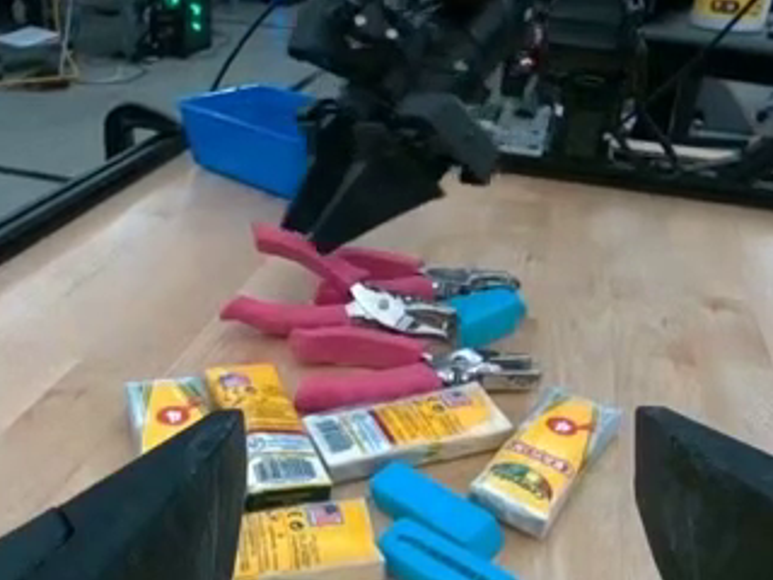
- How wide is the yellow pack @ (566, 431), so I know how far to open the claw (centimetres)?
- I'd say 3.1 centimetres.
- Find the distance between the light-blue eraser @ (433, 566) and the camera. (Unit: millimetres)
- Depth: 285 millimetres.
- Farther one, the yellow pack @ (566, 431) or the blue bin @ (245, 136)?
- The farther one is the blue bin.
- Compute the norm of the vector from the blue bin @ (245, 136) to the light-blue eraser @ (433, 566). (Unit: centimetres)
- Around 43.1 centimetres, point to point.
